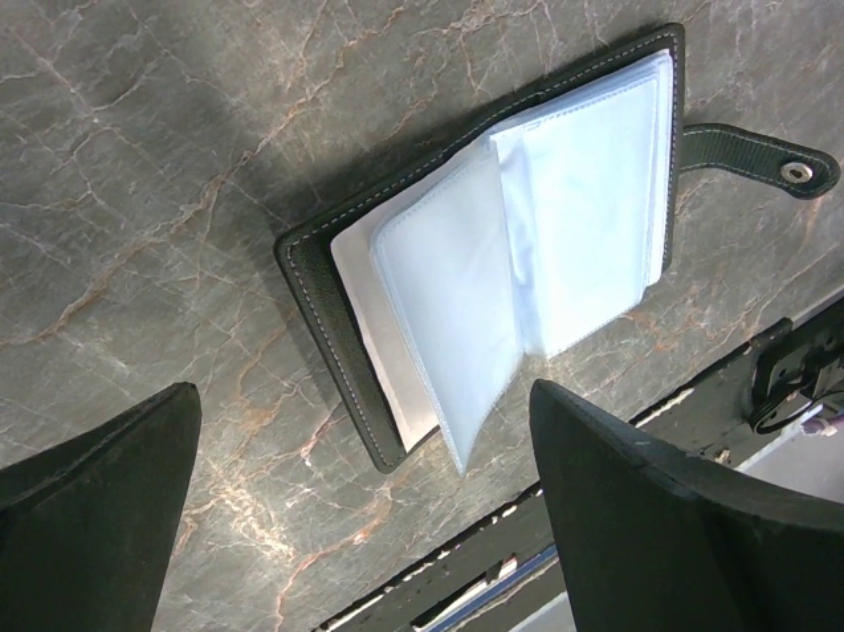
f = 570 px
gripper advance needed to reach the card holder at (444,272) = 0.042 m.
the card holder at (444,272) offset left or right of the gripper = Right 0.025 m.
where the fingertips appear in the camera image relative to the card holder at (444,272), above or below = Below.
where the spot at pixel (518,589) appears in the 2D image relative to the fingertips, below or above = Below.
